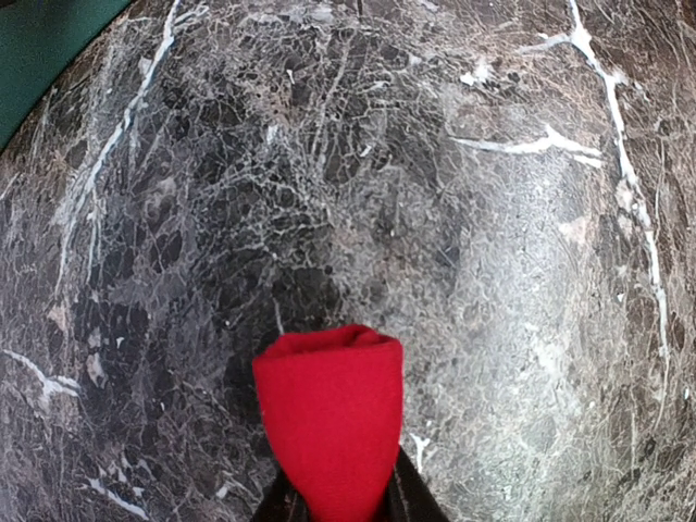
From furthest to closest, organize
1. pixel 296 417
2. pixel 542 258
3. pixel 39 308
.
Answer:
pixel 39 308
pixel 542 258
pixel 296 417

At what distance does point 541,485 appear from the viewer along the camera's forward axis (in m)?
0.124

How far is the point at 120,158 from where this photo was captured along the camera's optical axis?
0.156 metres

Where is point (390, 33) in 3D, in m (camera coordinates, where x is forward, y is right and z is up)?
(0.148, 0.024, 0.105)

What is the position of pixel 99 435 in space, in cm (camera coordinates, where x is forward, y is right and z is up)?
(14.5, -11.9, -8.6)

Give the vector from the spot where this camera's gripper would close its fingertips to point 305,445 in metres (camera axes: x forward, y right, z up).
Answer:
(-0.023, -0.009, 0.016)

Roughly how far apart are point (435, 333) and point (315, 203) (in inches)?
2.65

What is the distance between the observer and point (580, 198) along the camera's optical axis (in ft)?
0.439

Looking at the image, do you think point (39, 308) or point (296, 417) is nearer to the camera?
point (296, 417)

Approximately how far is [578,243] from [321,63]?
5.29 inches

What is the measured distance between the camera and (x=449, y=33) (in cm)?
14.6

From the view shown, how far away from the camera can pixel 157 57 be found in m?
0.160

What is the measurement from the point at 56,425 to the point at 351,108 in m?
0.219

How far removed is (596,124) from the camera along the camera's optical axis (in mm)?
136

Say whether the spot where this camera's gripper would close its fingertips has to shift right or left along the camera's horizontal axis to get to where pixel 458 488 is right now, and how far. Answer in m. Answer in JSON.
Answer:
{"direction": "right", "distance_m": 0.047}

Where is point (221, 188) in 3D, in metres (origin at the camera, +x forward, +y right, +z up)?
(0.149, -0.049, 0.031)

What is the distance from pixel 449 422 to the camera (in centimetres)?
13.2

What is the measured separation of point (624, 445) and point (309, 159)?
191 mm

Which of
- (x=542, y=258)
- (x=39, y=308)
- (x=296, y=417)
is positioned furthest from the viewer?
(x=39, y=308)

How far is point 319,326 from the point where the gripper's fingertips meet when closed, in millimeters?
57

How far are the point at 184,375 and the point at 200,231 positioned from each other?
0.061m

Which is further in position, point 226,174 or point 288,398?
point 226,174

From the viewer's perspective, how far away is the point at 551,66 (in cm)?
14.0

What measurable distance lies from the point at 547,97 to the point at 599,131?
1.16 inches

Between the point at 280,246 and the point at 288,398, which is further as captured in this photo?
the point at 280,246

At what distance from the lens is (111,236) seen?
6.00 inches

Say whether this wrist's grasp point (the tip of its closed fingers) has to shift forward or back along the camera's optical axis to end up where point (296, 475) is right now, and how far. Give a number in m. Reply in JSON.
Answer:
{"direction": "back", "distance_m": 0.023}
